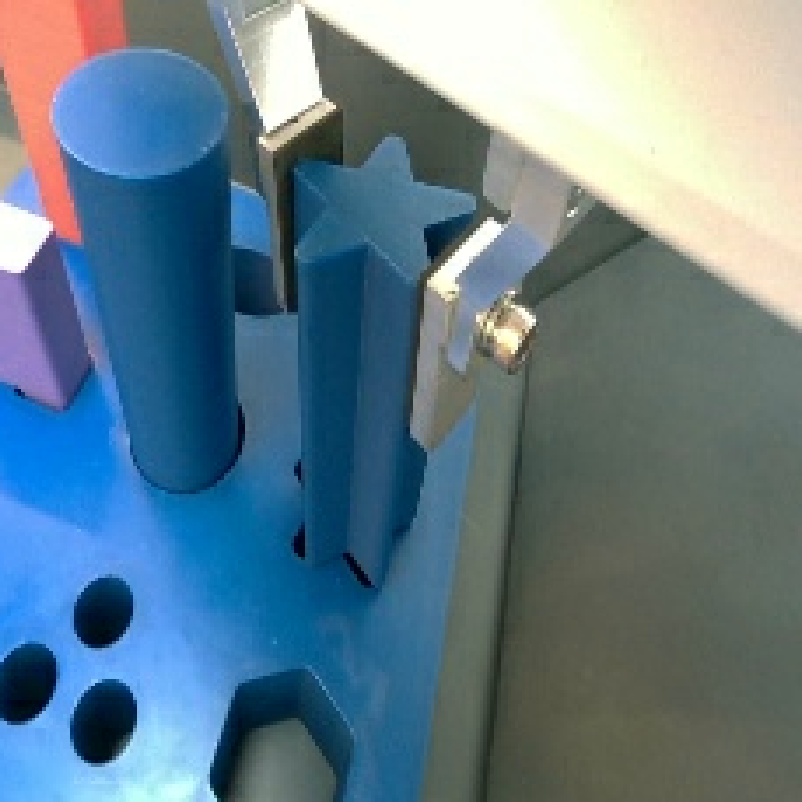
Of the round blue cylinder and the blue board at column 36, row 506, the camera is closer to the round blue cylinder.
To fit around the round blue cylinder, the fingers should spread 3.5 centimetres.
The round blue cylinder at column 141, row 131 lies at a distance from the blue board at column 36, row 506 of about 11.3 centimetres.
